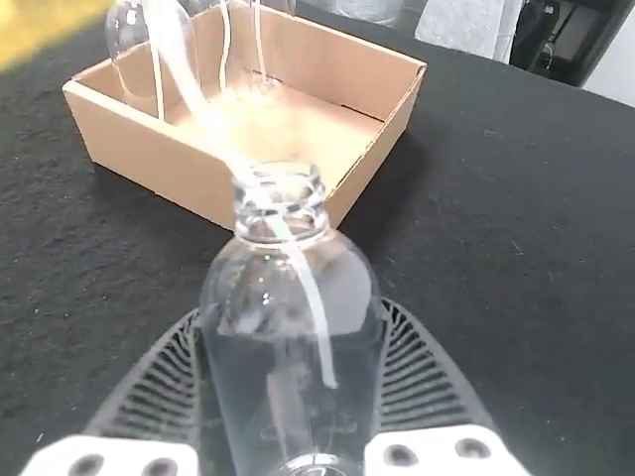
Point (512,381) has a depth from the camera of 20.8 cm.
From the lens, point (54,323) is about 20.6 cm away.
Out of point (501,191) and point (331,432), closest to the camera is point (331,432).
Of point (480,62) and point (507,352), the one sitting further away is point (480,62).
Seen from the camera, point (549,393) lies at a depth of 20.6 cm.
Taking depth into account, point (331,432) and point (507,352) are 12.6 cm apart.
